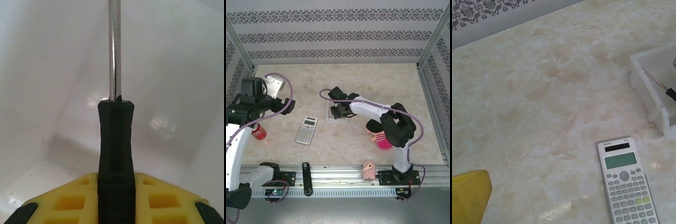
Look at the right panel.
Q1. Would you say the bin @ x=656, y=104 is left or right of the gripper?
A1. Right, as far as I can tell.

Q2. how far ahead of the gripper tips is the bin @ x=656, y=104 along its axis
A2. I'd say 25.3 cm.

